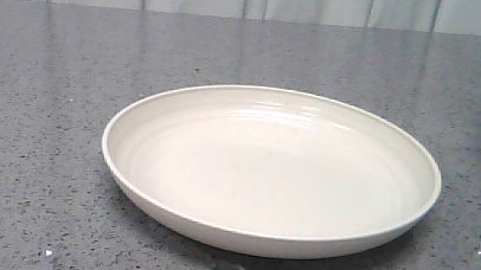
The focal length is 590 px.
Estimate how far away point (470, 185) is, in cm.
38.3
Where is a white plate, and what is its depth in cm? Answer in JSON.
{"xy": [270, 167], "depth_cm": 37.0}
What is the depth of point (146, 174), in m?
0.35
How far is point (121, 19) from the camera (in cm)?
69.7
